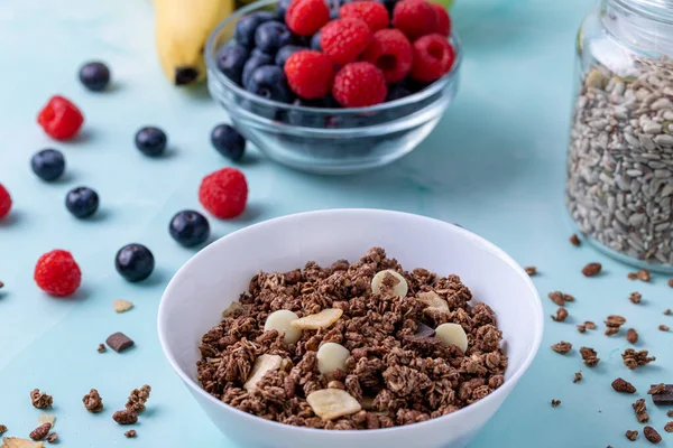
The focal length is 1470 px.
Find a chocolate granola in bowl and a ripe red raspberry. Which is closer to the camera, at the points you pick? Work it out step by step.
Chocolate granola in bowl: pixel (352, 346), depth: about 49.9 cm
Ripe red raspberry: pixel (390, 54), depth: about 64.7 cm
Depths: 49.9 < 64.7
Closer to the camera: chocolate granola in bowl
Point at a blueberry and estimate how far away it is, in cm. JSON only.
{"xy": [269, 84], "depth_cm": 64.7}
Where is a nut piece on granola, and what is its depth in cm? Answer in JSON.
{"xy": [332, 403], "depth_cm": 47.8}
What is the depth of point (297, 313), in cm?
52.0
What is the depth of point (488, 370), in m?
0.505
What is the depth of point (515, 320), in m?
0.525
